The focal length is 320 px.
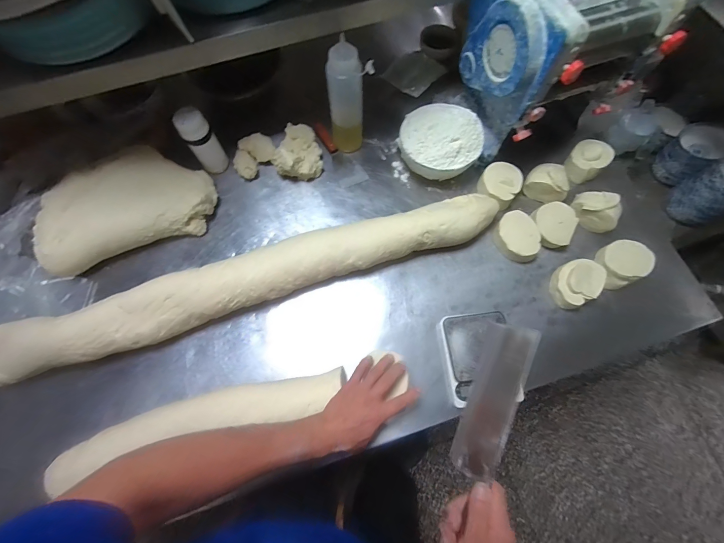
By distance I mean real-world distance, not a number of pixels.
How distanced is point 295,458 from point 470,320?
0.41 m

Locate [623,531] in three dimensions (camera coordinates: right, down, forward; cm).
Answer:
(105.7, 105.1, 130.8)

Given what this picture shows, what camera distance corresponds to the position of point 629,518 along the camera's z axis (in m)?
1.32

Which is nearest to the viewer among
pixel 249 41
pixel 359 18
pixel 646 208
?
pixel 249 41

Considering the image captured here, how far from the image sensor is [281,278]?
2.116 feet

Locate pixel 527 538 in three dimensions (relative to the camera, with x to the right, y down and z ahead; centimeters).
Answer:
(65.4, 105.6, 127.7)

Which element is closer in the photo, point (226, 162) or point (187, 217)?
point (187, 217)

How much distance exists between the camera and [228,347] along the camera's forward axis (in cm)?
67.4

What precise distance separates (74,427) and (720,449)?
2316 millimetres

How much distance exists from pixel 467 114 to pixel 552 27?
0.766ft

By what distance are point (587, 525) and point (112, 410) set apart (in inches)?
67.96

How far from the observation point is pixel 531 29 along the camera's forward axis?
0.53 metres

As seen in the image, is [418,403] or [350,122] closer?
[418,403]

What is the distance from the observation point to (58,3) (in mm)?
491

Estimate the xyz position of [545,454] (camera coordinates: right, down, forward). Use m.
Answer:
(0.778, 0.775, 1.372)

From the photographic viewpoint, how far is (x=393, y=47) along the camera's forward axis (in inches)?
40.52

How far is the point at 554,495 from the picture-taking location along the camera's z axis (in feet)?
4.35

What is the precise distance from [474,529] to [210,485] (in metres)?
0.30

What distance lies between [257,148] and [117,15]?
33.2cm

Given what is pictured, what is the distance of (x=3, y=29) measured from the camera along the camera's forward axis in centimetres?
47.1

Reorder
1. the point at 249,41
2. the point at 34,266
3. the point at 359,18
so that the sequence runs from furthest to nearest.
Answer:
the point at 34,266 → the point at 359,18 → the point at 249,41

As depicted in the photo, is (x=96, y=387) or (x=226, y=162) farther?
(x=226, y=162)

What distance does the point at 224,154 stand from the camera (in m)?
0.81
